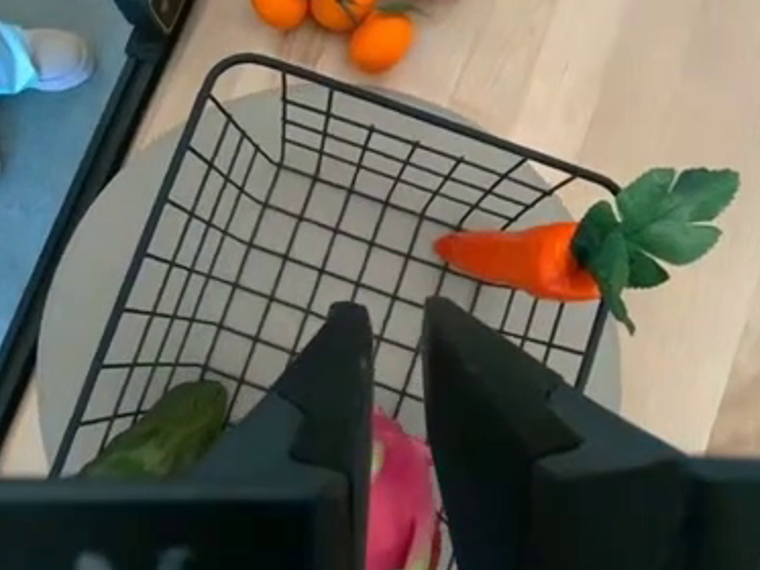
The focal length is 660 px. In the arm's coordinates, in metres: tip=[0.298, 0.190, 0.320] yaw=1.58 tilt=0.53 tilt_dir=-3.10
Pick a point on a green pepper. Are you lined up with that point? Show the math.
Green pepper: pixel (159, 428)
Going straight down, the gripper lands at: (341, 342)
Gap right in the image ≈ -0.097 m
Gap up in the image ≈ -0.046 m
Image right, in the arm's axes = (cos(yaw), sin(yaw)) = (cos(1.58), sin(1.58)) = (-0.009, 1.000)
Image up, in the arm's axes = (-sin(yaw), cos(yaw)) = (-1.000, -0.009)
Move = gap right × image right + gap up × image up = -0.097 × (-0.009, 1.000) + (-0.046) × (-1.000, -0.009) = (0.047, -0.097) m
Target = tip + move = (0.298, 0.190) + (0.047, -0.097) = (0.345, 0.093) m
Distance to move = √(0.047² + (-0.097)²) = 0.108 m
Lined up (within 0.02 m)? 0.108 ≥ 0.02, so no
